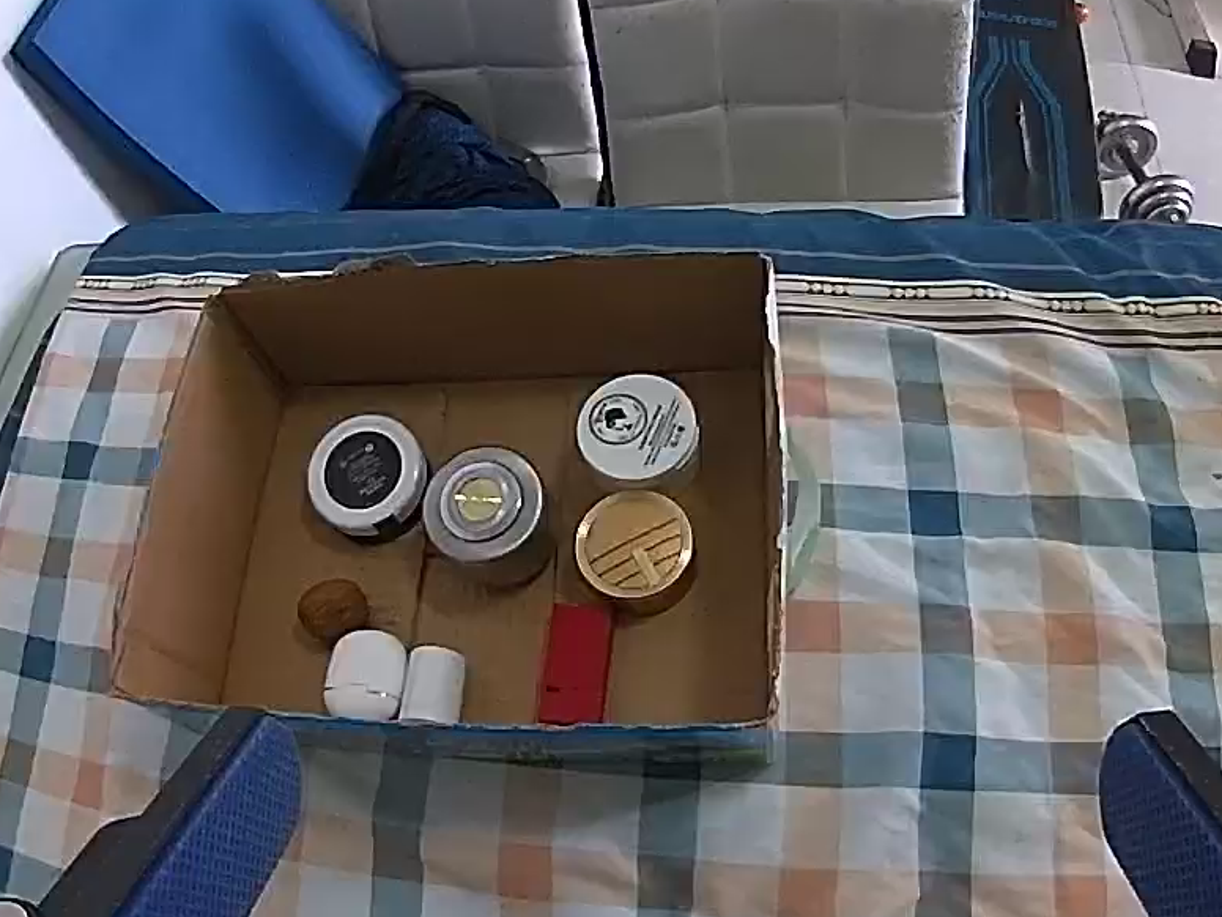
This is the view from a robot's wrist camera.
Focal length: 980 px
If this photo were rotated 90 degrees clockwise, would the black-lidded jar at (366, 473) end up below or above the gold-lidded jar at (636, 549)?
above
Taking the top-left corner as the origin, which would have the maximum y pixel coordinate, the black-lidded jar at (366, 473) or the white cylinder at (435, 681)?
the white cylinder
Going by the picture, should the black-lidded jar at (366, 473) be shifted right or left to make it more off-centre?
left
